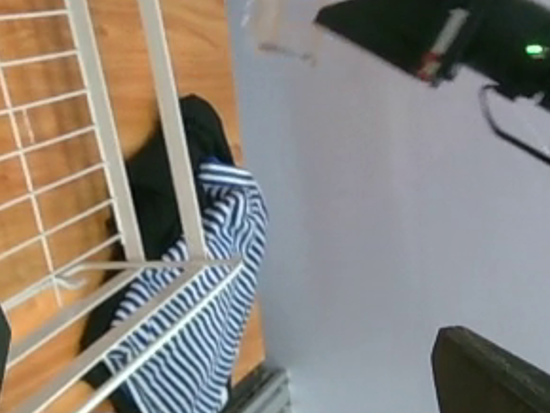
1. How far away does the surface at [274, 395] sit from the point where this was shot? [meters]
around 0.915 meters
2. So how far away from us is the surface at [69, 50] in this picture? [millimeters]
around 566 millimeters
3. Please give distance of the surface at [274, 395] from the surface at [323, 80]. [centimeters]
around 38.8 centimeters
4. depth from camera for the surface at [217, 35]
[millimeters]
around 825 millimeters
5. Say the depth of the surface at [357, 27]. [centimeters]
around 51.8 centimeters
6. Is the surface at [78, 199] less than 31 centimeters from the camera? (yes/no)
no
